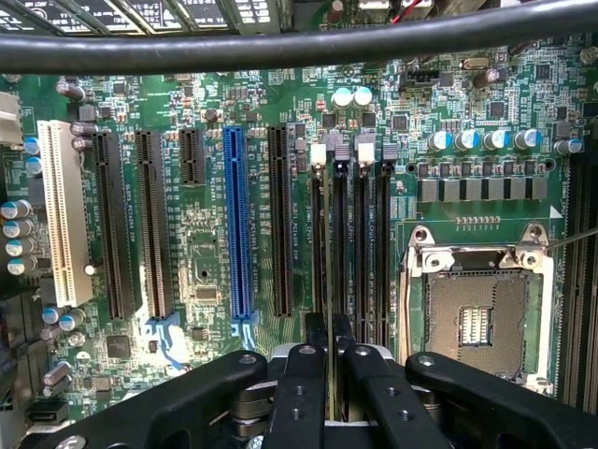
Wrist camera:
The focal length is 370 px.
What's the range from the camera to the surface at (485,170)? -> 176 mm
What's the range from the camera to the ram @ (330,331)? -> 141 mm
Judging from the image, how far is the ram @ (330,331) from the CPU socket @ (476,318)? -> 89 mm
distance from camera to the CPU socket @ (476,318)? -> 184 mm
